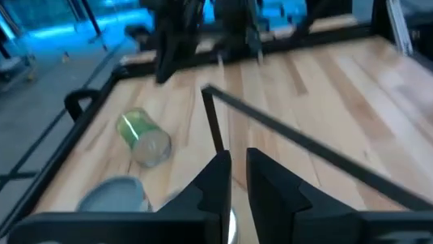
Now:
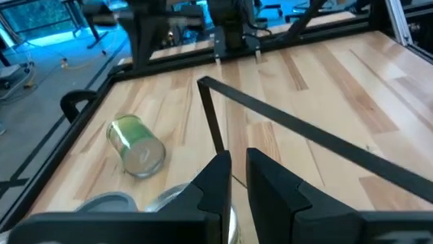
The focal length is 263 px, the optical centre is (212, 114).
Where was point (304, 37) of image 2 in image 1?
[306, 41]
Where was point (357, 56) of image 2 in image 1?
[357, 62]
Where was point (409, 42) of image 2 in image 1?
[409, 50]
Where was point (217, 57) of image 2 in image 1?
[220, 59]
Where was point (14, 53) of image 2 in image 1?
[15, 45]
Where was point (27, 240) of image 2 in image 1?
on the gripper
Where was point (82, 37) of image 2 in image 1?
[83, 31]
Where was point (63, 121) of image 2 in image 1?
[64, 114]
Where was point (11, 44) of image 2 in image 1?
[12, 37]
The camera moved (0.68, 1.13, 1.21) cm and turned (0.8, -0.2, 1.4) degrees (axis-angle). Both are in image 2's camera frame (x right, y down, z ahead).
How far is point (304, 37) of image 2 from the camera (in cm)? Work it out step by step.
In image 1: (306, 41)
Lens distortion: small
Without the rotation = (306, 41) rotated by (-0.8, 0.2, -1.4) degrees = (305, 43)
Parallax in y = 43 − 37 = 6 px, too small to triangulate
Depth ≈ 68.9 cm
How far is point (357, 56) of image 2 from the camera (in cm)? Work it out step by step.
In image 1: (357, 62)
Lens distortion: small
Without the rotation = (357, 62) rotated by (-0.8, 0.2, -1.4) degrees = (357, 62)
Parallax in y = 62 − 56 = 6 px, too small to triangulate
Depth ≈ 58.3 cm
